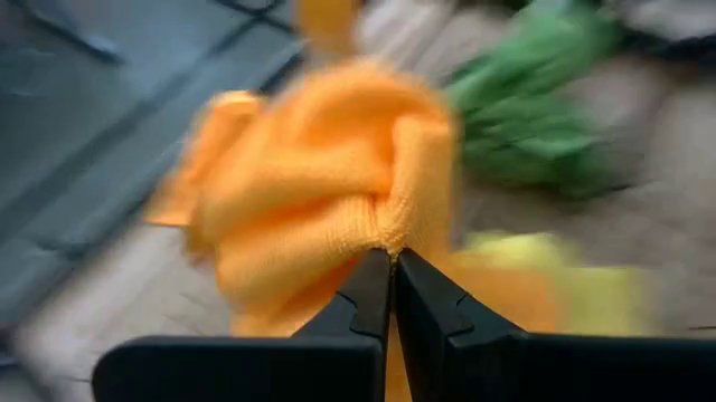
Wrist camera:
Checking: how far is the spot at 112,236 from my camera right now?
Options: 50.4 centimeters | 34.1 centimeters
50.4 centimeters
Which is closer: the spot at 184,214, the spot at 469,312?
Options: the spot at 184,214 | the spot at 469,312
the spot at 469,312
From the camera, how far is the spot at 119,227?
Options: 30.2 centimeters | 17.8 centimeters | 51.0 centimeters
51.0 centimeters
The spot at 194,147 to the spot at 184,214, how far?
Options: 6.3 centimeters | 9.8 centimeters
9.8 centimeters
